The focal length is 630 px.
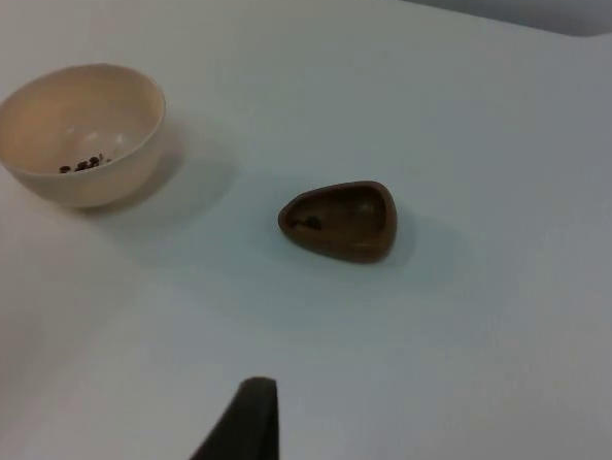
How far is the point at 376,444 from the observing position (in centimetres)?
39.4

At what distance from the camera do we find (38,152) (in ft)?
1.85

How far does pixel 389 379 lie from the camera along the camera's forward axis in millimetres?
424

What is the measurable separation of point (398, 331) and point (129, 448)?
0.20 meters

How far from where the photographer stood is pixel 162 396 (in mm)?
423

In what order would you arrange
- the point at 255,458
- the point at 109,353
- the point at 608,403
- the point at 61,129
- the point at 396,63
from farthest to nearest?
the point at 396,63, the point at 61,129, the point at 109,353, the point at 608,403, the point at 255,458

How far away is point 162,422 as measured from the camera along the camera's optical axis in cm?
41.1

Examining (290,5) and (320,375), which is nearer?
(320,375)

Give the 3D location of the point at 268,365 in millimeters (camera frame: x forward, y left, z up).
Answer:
(435, 26, -95)

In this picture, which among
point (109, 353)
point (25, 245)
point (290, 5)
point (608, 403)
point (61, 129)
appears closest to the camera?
point (608, 403)

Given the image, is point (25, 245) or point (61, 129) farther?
point (61, 129)

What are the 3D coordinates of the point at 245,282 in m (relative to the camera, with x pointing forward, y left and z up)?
(0.487, 0.047, -0.041)

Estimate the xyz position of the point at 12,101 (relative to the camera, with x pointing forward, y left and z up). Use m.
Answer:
(0.546, 0.251, 0.110)

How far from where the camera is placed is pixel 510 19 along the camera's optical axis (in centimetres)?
75.2

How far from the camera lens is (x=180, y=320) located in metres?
0.47

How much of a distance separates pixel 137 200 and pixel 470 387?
0.32 metres

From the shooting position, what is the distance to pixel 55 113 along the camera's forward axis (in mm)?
579

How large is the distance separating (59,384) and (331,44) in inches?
18.23

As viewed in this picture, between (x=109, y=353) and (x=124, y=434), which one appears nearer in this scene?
(x=124, y=434)

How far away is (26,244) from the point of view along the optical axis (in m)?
0.52

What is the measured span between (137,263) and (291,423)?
7.42 inches

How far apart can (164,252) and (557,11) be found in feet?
1.71

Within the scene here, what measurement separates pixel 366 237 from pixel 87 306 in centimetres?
22.1
